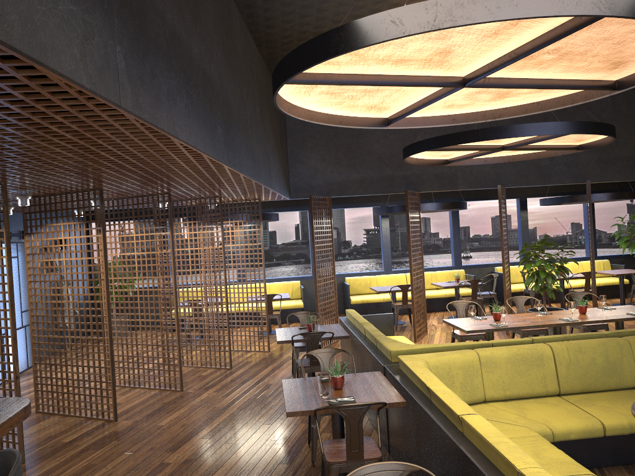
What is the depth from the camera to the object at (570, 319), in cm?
688.8
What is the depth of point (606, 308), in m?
7.527
